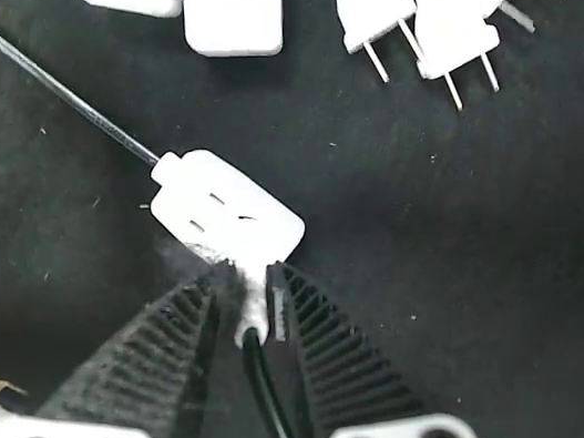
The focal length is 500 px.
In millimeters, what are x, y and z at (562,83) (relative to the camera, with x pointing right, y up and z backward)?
(90, 45, -170)

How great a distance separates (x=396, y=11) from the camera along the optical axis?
0.158 m

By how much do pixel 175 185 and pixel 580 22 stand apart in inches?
5.66

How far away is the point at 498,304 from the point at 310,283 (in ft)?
0.329

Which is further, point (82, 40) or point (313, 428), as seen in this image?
point (82, 40)

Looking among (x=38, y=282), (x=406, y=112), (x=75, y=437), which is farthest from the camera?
(x=38, y=282)

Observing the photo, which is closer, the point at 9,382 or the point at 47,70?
the point at 47,70

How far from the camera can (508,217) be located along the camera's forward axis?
0.181 m

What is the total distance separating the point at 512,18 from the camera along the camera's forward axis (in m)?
0.166

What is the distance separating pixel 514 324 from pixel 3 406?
209 millimetres

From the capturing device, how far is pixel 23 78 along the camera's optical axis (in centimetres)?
18.2

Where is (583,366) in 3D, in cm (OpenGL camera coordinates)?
(10.8, -5.5, -19.2)

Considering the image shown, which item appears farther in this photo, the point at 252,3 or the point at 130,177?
the point at 130,177

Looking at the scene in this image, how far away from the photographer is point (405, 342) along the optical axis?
7.68 inches

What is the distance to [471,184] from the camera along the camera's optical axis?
0.589 ft

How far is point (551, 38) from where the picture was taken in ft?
0.546

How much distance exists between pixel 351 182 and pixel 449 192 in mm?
35

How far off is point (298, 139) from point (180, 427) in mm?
115

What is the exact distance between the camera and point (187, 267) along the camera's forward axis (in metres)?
0.194

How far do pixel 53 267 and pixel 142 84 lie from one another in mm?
81

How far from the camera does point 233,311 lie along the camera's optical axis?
0.135 m

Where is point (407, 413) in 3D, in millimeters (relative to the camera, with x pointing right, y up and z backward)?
(19, -32, -85)

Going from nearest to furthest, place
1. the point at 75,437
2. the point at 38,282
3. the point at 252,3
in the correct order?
the point at 75,437 → the point at 252,3 → the point at 38,282
